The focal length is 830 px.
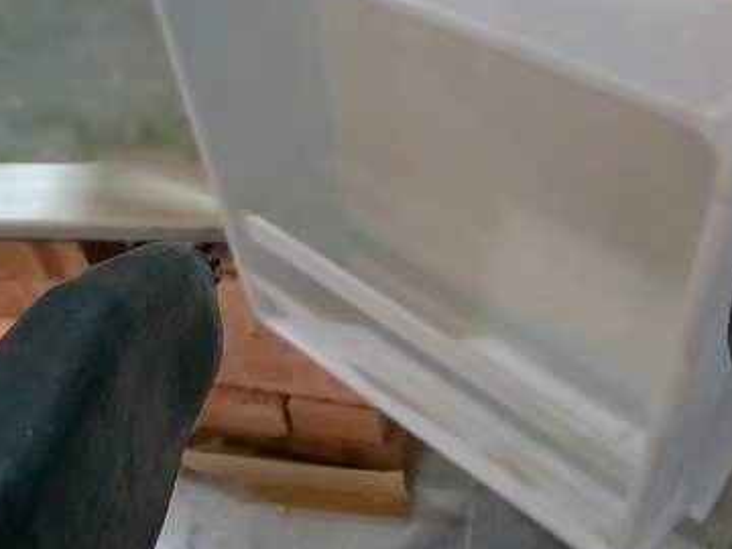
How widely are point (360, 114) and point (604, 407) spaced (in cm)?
25.1

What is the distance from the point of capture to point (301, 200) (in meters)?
0.612

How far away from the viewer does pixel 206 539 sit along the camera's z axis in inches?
35.31

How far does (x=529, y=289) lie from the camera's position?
0.530 meters

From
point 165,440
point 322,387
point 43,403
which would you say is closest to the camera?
point 43,403

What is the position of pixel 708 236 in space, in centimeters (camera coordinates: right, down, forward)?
(14.0, -1.5, 32.9)

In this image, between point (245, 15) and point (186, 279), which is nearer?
point (186, 279)

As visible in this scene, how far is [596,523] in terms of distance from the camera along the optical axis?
0.535 meters

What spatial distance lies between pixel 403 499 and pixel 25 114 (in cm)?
56.8

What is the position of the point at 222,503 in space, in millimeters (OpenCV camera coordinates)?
(-155, 249, 920)

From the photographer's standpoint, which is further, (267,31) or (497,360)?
(497,360)

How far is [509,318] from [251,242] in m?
0.202

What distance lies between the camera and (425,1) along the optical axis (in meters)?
0.361

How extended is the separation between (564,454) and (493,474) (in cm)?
5.3

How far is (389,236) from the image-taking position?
0.609 metres

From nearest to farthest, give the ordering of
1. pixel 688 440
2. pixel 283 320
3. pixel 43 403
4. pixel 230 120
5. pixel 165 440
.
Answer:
pixel 43 403 < pixel 165 440 < pixel 688 440 < pixel 230 120 < pixel 283 320

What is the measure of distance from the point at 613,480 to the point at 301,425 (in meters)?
0.407

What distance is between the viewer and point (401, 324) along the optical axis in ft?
1.949

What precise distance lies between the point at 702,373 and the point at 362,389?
31.5cm

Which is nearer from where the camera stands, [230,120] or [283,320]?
[230,120]

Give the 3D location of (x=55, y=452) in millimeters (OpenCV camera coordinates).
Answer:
(-23, 13, 63)

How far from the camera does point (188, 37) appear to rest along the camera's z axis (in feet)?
1.642

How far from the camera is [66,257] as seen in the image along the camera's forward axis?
3.064ft
